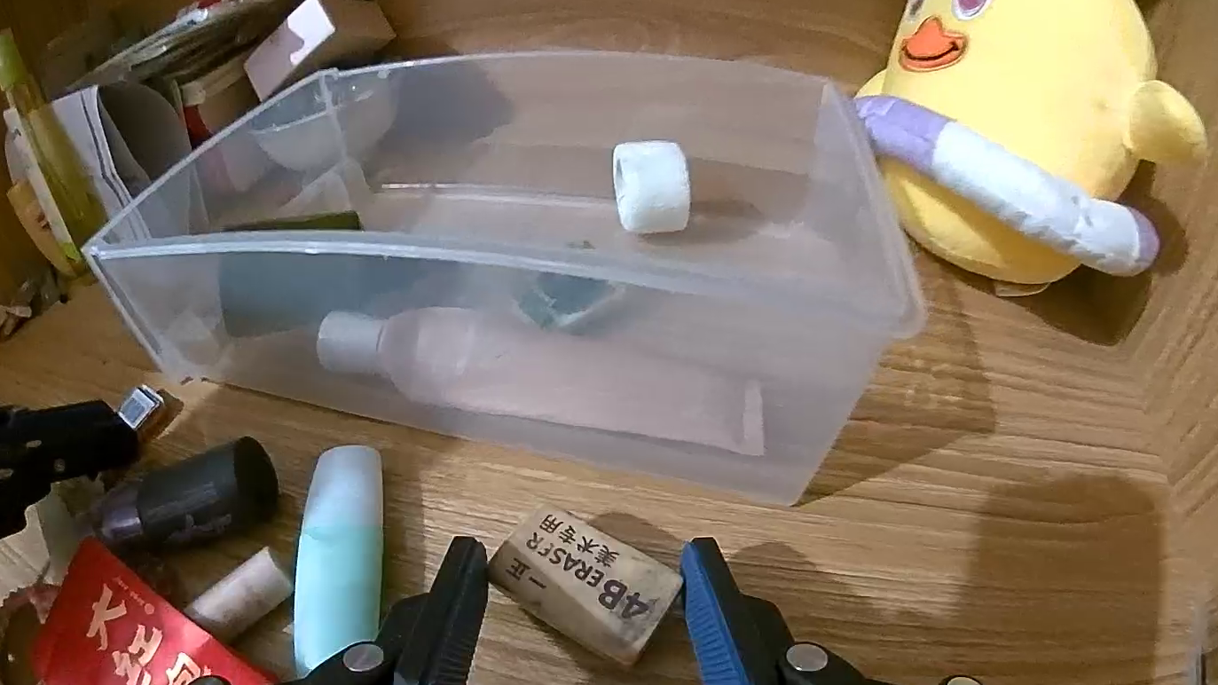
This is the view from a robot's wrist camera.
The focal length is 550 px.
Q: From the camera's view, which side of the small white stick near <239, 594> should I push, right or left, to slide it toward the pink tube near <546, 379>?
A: Left
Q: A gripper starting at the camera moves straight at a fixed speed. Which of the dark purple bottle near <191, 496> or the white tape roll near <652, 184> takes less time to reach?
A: The dark purple bottle
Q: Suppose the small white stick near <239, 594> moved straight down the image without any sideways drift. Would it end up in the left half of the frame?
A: Yes
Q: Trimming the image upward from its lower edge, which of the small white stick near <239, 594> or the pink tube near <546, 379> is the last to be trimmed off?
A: The pink tube
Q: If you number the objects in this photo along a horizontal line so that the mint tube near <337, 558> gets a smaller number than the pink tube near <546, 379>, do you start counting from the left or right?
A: Left
